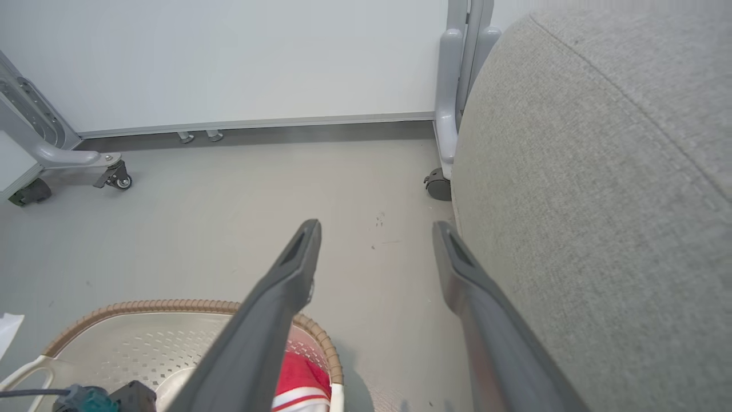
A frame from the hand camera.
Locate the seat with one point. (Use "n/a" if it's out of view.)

(601, 171)

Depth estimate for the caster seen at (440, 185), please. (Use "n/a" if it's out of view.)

21 inches.

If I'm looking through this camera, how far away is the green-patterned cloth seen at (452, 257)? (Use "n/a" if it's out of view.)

n/a

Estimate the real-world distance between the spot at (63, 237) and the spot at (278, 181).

19 inches.

